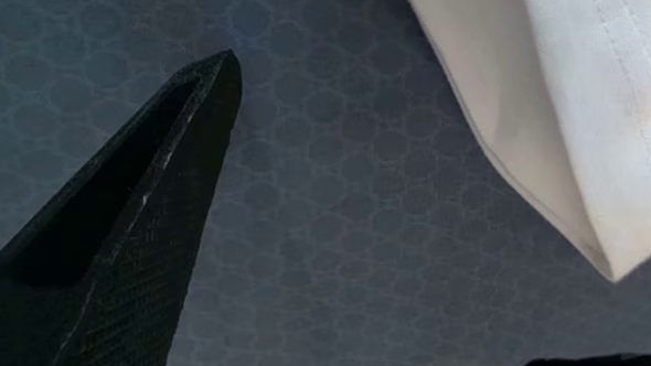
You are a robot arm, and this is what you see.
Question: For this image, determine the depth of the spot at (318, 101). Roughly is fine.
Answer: 6 inches.

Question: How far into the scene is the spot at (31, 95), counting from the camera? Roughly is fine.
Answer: 6 inches.

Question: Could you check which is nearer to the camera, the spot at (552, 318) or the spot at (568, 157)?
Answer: The spot at (568, 157).

